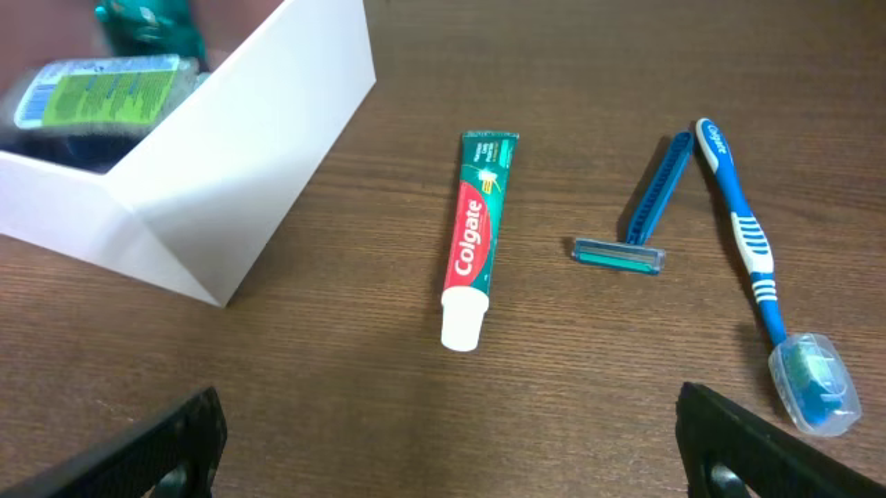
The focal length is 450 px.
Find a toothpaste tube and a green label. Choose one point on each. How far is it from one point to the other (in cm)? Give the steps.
Toothpaste tube: pixel (487, 145), depth ≈ 25.9 cm
Green label: pixel (121, 97), depth ≈ 24.0 cm
Gap across the image ≈ 20.1 cm
Depth gap = 25.9 - 24.0 = 1.9 cm
Total distance = √(gap across the image² + depth gap²) = √(20.1² + 1.9²) = 20.2 cm
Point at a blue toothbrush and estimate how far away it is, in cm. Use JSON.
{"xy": [810, 374], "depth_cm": 17.3}
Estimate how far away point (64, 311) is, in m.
0.223
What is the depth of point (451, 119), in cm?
29.5
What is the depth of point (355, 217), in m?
0.251
